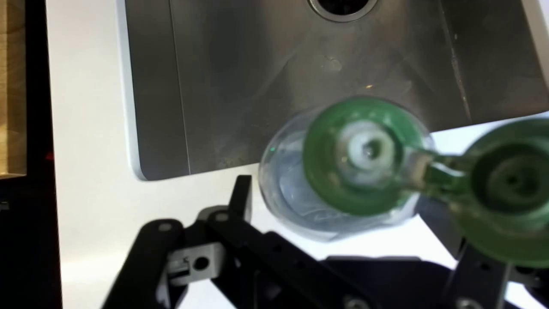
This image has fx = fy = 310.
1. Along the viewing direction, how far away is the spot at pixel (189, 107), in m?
0.491
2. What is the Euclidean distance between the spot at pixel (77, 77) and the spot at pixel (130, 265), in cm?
31.2
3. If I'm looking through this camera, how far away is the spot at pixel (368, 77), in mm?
474
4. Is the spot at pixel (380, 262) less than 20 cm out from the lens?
Yes
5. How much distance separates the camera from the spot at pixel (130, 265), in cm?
9.0
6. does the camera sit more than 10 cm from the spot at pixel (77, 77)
Yes
